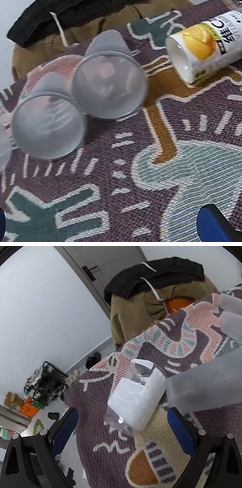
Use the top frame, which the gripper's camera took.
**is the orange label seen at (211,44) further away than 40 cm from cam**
No

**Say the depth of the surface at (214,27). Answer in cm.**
Roughly 24.2 cm

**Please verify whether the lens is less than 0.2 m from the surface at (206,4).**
No

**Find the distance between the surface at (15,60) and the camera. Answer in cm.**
Roughly 64.6 cm

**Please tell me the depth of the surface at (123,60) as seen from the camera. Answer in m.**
Roughly 0.243 m

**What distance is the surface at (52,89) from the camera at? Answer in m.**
Roughly 0.251 m

